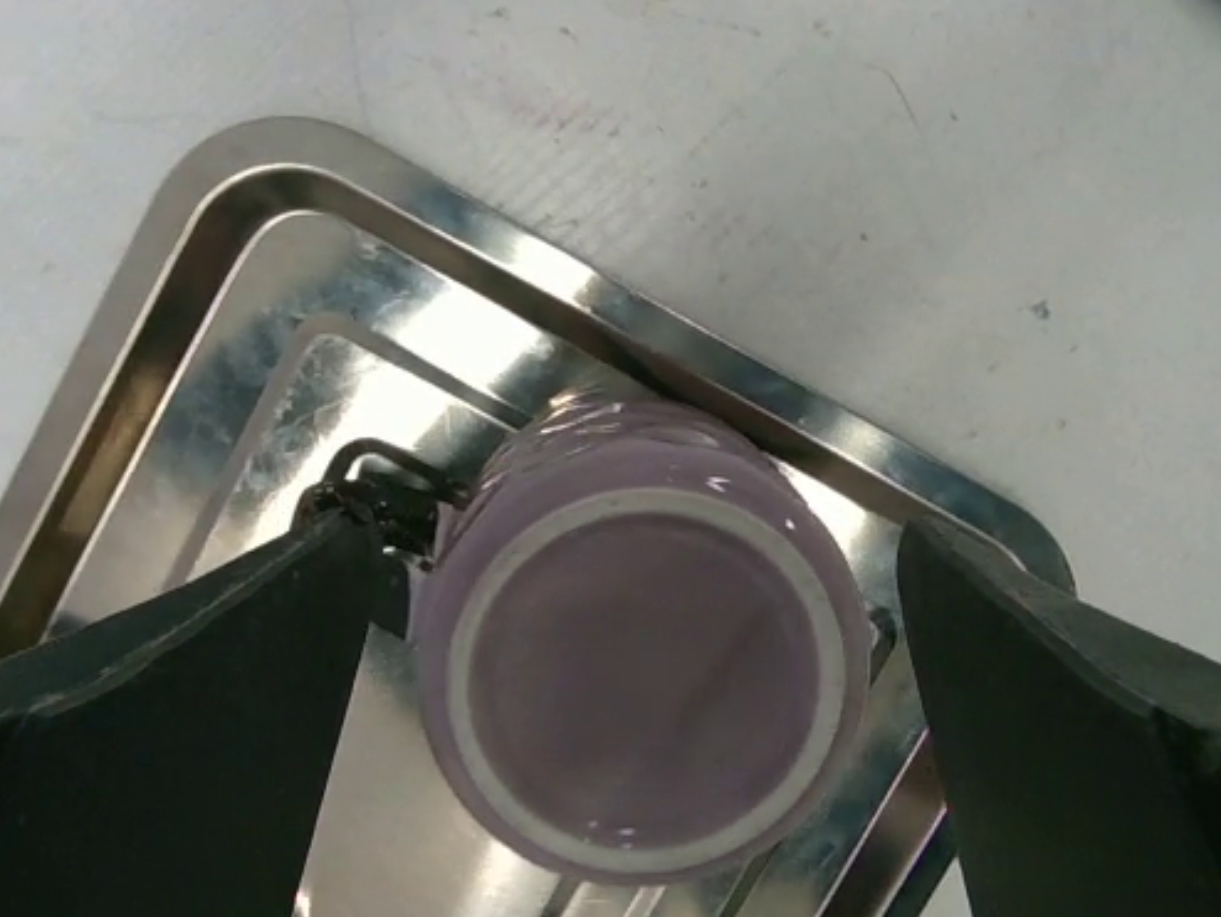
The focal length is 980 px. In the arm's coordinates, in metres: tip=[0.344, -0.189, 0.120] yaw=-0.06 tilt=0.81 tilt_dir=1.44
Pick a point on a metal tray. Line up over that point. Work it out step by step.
Metal tray: pixel (310, 300)
Where the gripper would land: (630, 523)
Offset right in the image ≈ -0.077 m
Offset up in the image ≈ 0.040 m
Image right, in the arm's axes = (cos(yaw), sin(yaw)) = (cos(-0.06), sin(-0.06)) = (0.998, -0.060)
Image up, in the arm's axes = (-sin(yaw), cos(yaw)) = (0.060, 0.998)
Move = offset right × image right + offset up × image up = -0.077 × (0.998, -0.060) + 0.040 × (0.060, 0.998) = (-0.074, 0.045) m
New position = tip + move = (0.344, -0.189) + (-0.074, 0.045) = (0.270, -0.144) m
Length of the move = √((-0.074)² + 0.045²) = 0.087 m
Lined up already (within 0.02 m)? 0.087 ≥ 0.02, so no
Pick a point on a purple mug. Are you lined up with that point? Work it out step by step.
Purple mug: pixel (638, 621)
Where the gripper would land: (630, 523)
Offset right in the image ≈ 0.002 m
Offset up in the image ≈ -0.018 m
Image right, in the arm's axes = (cos(yaw), sin(yaw)) = (cos(-0.06), sin(-0.06)) = (0.998, -0.060)
Image up, in the arm's axes = (-sin(yaw), cos(yaw)) = (0.060, 0.998)
Move = offset right × image right + offset up × image up = 0.002 × (0.998, -0.060) + (-0.018) × (0.060, 0.998) = (0.001, -0.018) m
New position = tip + move = (0.344, -0.189) + (0.001, -0.018) = (0.345, -0.207) m
Length of the move = √(0.001² + (-0.018)²) = 0.018 m
Lined up (within 0.02 m)? 0.018 < 0.02, so yes
